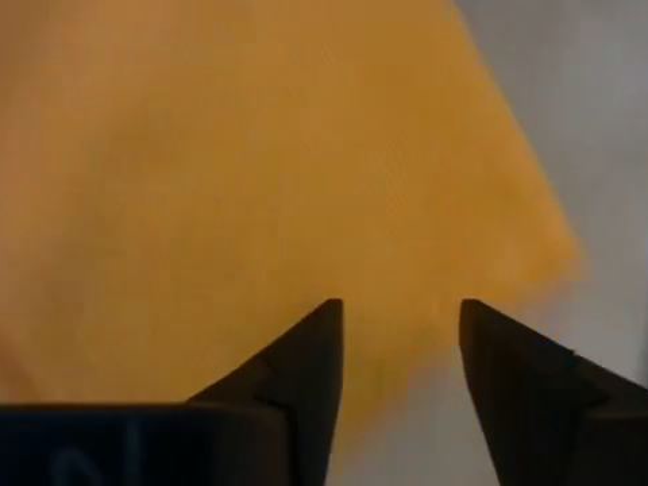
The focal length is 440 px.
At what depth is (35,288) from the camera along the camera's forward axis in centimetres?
10.5

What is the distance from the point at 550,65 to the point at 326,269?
13.3 centimetres

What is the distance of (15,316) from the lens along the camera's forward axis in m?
0.103

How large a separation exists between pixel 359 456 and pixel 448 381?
3.7cm

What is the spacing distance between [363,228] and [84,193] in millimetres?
73

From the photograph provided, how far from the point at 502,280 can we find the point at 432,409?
5.1cm

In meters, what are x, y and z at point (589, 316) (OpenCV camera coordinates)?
(0.108, 0.030, 0.167)

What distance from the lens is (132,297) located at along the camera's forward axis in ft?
0.365

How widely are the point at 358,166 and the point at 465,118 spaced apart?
0.045m

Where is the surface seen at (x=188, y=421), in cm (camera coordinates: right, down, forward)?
(-1.1, 1.4, 3.6)

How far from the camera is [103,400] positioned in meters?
0.107

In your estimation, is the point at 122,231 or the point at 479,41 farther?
the point at 479,41

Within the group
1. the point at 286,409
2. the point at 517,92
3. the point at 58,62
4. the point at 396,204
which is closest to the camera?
the point at 286,409

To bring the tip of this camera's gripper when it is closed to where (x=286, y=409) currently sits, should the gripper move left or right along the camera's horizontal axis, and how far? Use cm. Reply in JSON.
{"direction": "left", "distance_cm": 2.6}

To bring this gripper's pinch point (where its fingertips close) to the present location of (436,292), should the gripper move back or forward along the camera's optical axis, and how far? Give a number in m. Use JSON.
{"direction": "forward", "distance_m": 0.032}

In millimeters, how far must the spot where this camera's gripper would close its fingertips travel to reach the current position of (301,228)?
41

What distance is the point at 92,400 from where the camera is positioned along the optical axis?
106mm

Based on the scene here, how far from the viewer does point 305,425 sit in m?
0.068

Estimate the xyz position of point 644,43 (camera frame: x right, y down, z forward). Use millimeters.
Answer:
(159, -99, 201)

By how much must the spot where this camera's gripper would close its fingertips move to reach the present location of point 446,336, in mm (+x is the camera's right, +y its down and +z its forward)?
(19, 10, 32)

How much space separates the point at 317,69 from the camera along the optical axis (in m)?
0.131

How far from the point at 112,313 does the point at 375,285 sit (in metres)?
0.070

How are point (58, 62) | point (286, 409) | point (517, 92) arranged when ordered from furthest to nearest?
point (517, 92), point (58, 62), point (286, 409)

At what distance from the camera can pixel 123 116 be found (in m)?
0.114

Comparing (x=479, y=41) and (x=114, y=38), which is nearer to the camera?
(x=114, y=38)

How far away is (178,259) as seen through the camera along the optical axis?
0.378 feet
